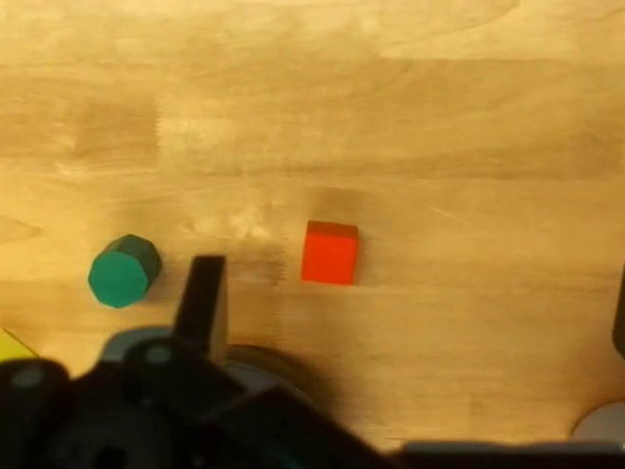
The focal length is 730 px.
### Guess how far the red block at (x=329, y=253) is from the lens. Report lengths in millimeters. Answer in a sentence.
The red block at (x=329, y=253) is at a depth of 460 mm.

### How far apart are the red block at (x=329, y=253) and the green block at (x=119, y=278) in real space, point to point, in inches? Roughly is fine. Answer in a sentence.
From the red block at (x=329, y=253) to the green block at (x=119, y=278) it is 5 in.

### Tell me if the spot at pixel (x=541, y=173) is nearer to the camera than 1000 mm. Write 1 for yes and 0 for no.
1

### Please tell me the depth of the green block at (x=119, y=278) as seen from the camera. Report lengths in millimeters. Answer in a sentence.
The range from the camera to the green block at (x=119, y=278) is 463 mm.

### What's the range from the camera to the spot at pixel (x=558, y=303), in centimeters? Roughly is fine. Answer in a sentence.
The camera is separated from the spot at pixel (x=558, y=303) by 49 cm.

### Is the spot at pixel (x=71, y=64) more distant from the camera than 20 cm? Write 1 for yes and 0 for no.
1

